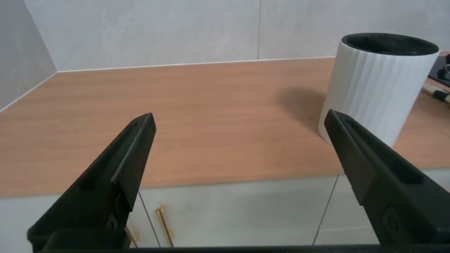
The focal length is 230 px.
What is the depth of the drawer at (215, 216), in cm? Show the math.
Physical size ≈ 37.8 cm
Edge pixels: (151, 221), (324, 210)
Size in the image = √((324 − 151)² + (221 − 210)²) = 173 px
Distance from the camera = focal length × physical size / size in the image = 230 × 37.8 / 173 = 50.3 cm
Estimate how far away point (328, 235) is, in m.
0.60
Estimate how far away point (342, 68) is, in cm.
38.8
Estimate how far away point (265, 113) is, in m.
0.56
